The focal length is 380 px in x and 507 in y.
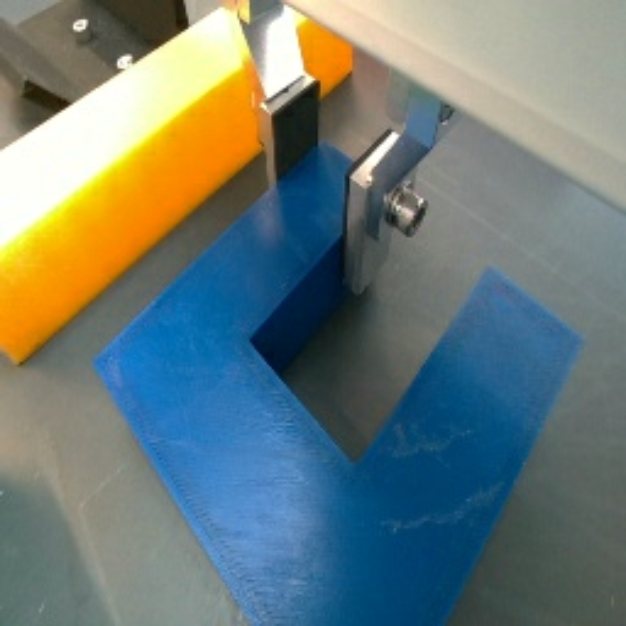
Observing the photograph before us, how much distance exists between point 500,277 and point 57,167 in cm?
16.0

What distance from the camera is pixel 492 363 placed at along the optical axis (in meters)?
0.118

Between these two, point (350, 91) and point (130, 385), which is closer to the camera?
point (130, 385)

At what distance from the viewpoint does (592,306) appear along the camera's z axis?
14.6 centimetres

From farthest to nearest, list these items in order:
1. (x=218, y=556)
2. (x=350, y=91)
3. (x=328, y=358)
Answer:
1. (x=350, y=91)
2. (x=328, y=358)
3. (x=218, y=556)

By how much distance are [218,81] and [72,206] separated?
0.221 feet

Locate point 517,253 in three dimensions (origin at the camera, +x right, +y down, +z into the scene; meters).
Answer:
(0.088, -0.019, 0.159)

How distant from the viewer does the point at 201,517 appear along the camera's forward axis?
10.2 centimetres

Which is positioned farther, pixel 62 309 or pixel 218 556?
pixel 62 309

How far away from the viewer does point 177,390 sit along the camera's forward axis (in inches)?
4.67

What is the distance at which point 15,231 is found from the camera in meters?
0.125

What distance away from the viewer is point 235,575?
9.5 cm

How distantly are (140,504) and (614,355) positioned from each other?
169 mm

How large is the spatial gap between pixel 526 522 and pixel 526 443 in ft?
0.072

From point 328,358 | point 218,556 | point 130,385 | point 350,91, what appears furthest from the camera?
point 350,91

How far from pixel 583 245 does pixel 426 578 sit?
130 mm

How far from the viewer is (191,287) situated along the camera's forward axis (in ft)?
0.446

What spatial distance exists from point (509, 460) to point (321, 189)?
98 millimetres

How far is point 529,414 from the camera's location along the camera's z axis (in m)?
0.110

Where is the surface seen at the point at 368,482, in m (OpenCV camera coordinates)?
(0.017, 0.035, 0.104)

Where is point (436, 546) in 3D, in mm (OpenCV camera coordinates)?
(33, 45, 96)

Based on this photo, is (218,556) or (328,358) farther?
(328,358)

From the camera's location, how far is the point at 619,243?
0.520ft
